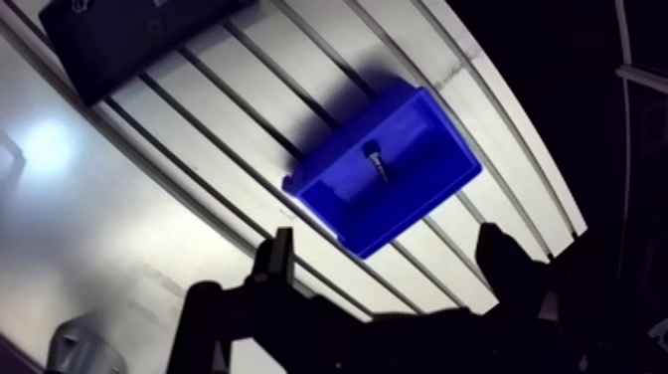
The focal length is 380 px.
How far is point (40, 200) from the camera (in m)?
0.404
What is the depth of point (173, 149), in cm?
39.7
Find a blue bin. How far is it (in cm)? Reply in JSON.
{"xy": [367, 207], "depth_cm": 41.9}
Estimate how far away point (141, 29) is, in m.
0.330
